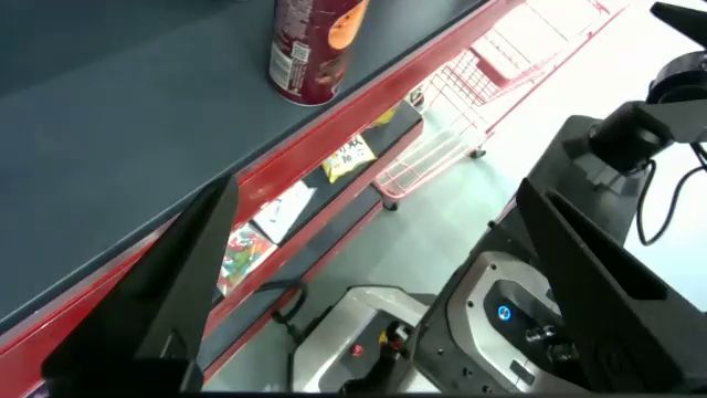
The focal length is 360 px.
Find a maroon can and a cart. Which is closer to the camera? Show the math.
Maroon can: at (315, 50), depth ~ 26.4 cm
Cart: at (464, 122), depth ~ 157.5 cm
Compare the depths: 26.4 < 157.5
Closer: maroon can
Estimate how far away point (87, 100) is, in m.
0.27
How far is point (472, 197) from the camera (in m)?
1.58
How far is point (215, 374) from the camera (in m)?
0.98
